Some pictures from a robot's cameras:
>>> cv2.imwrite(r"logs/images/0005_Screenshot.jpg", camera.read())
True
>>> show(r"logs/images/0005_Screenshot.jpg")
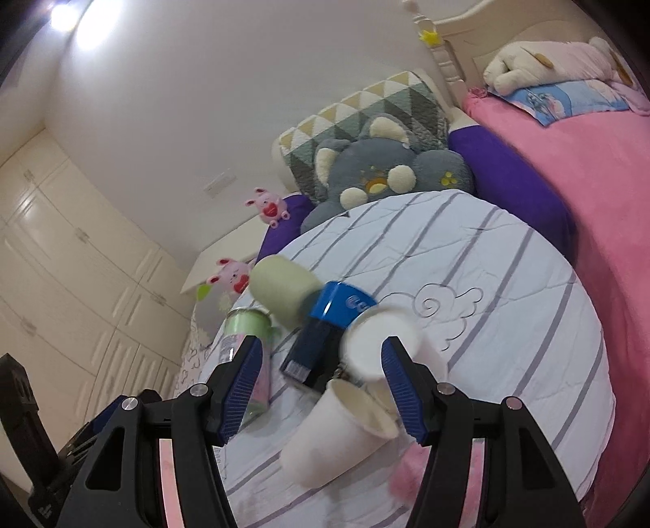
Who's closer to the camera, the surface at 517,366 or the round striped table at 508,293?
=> the surface at 517,366
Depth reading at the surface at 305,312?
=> around 277 mm
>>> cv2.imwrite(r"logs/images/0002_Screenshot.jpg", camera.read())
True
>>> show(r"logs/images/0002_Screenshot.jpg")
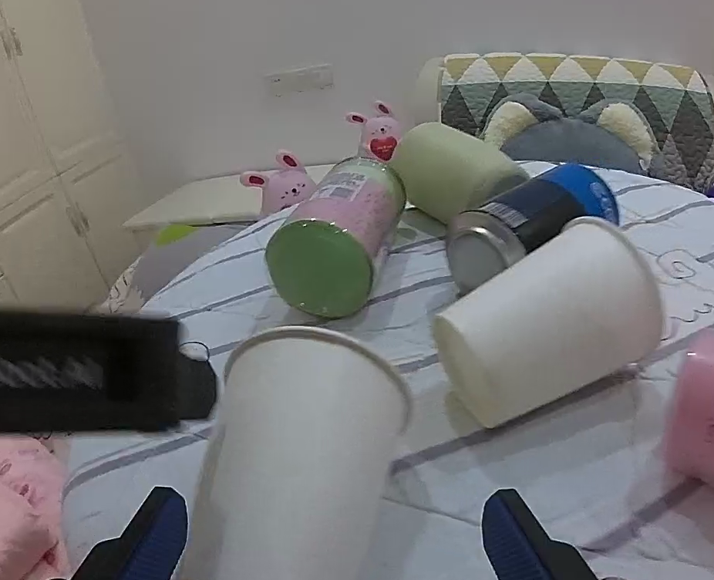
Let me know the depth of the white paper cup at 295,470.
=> around 120 mm
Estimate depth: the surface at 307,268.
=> around 265 mm
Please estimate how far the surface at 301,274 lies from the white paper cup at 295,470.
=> around 159 mm
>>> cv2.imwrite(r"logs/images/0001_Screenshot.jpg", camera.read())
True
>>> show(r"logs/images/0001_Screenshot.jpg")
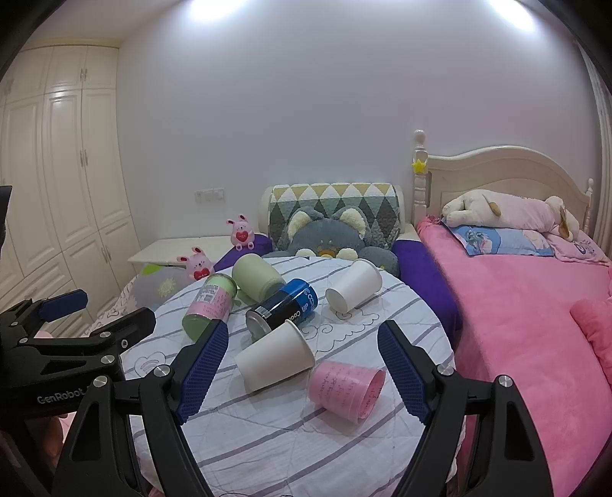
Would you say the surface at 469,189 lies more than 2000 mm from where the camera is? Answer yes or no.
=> no
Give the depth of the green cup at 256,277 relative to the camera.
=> around 412 mm
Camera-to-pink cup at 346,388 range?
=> around 202 mm
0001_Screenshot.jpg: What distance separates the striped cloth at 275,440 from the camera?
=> around 197 mm
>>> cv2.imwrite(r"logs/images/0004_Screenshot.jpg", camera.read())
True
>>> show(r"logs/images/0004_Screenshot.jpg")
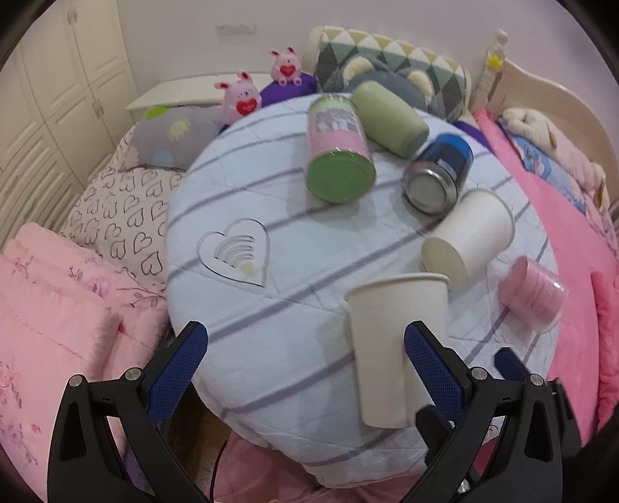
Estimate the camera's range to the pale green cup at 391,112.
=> around 239 mm
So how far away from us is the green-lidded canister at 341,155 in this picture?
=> around 178 mm
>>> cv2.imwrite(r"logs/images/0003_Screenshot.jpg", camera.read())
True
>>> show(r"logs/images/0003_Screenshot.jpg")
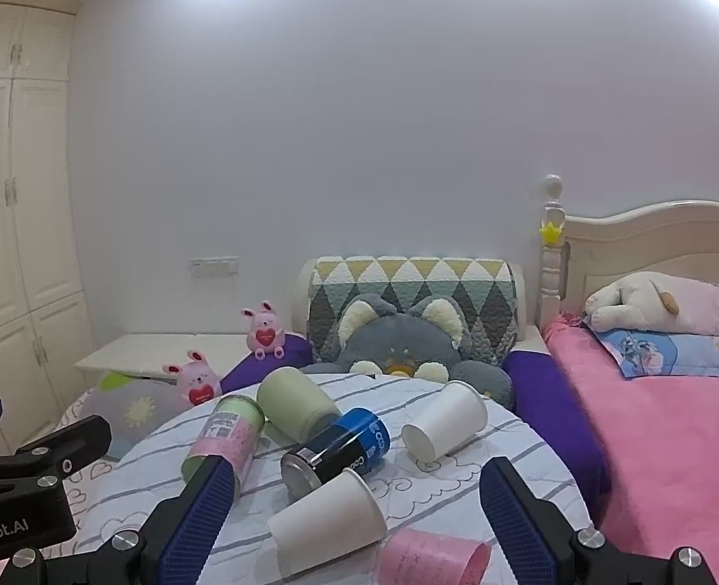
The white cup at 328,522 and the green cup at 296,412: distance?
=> around 176 mm
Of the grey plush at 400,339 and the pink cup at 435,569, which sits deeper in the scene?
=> the grey plush
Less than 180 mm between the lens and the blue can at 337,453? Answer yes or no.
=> no
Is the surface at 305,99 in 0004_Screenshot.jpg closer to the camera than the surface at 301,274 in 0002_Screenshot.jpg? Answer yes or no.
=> no
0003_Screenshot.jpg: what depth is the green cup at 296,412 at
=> around 421 mm
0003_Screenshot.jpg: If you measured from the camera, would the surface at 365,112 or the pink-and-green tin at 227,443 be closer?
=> the pink-and-green tin at 227,443
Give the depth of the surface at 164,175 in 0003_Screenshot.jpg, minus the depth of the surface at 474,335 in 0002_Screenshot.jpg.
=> 1272 mm
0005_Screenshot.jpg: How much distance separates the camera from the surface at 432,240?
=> around 274 mm
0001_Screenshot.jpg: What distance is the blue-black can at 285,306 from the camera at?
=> around 337 mm
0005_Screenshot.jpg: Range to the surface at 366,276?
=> around 307 mm
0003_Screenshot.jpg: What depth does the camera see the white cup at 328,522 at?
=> around 255 mm
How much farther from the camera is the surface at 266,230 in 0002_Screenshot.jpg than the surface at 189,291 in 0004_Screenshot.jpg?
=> 251 mm
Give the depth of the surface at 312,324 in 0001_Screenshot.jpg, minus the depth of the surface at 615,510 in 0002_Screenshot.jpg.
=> 231 mm
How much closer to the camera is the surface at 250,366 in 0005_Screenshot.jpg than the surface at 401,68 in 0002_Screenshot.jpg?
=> 1122 mm
